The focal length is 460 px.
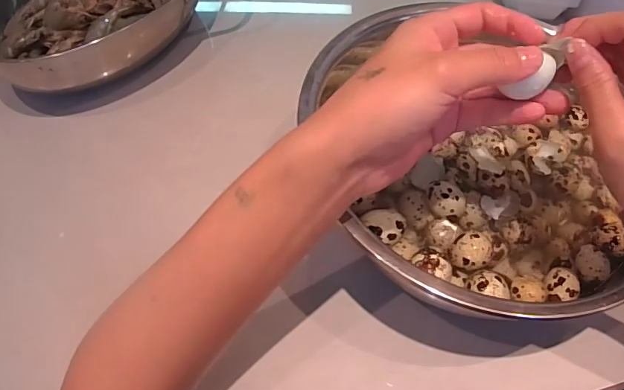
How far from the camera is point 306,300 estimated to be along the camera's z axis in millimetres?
313

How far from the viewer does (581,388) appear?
0.260 metres

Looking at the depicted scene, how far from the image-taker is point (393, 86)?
7.17 inches

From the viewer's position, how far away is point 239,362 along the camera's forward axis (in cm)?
28.5

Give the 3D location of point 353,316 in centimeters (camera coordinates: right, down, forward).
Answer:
(2.5, 8.3, 30.5)

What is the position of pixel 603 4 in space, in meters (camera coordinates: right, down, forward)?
(0.368, -0.249, 0.468)

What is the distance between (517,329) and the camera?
29.4cm

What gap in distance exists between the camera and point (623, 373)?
0.262m

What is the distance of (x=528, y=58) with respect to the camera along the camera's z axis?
0.182 meters

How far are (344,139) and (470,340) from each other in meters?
0.186

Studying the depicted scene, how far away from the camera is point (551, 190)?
0.305 metres

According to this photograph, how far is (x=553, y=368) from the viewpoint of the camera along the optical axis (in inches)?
10.68

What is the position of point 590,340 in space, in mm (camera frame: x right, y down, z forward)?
(194, 116, 280)

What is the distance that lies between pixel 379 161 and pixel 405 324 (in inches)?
5.80
